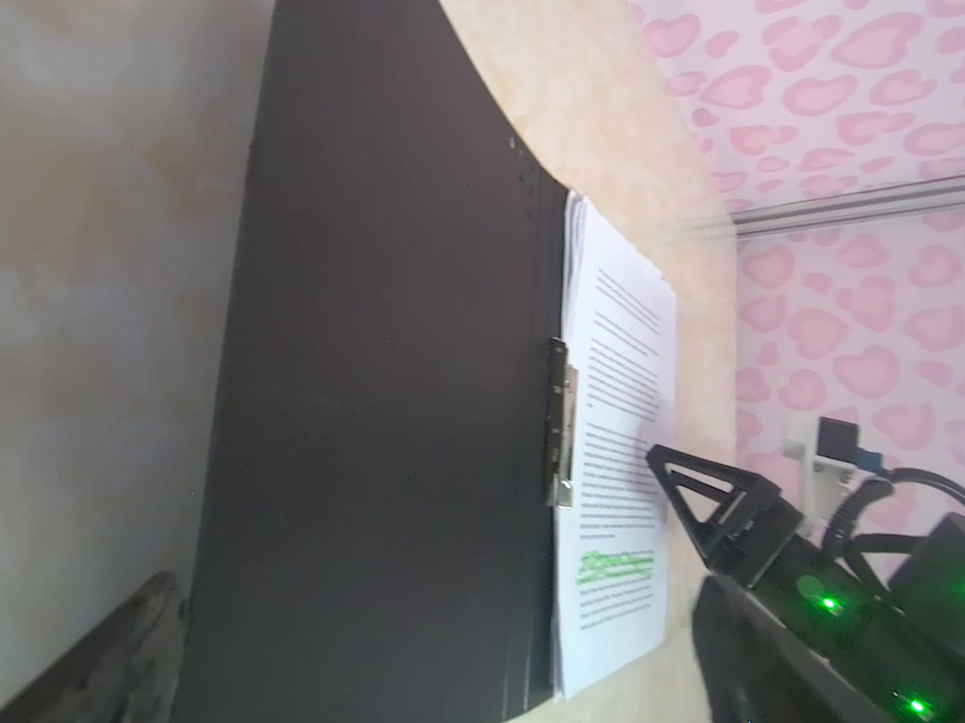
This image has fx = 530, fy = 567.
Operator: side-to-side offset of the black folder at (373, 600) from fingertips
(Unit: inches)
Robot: 0.7 inches left
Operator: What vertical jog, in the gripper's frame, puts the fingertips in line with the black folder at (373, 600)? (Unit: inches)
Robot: 2.2 inches down
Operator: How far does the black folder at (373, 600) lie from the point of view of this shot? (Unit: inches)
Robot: about 6.1 inches
